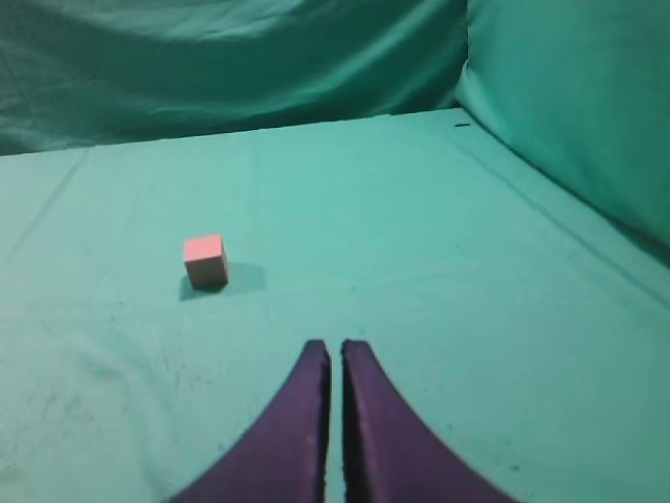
The breadth of the cube block @ (206, 261) is about three centimetres.
In camera coordinates, the cube block @ (206, 261) has a depth of thirty-nine centimetres.
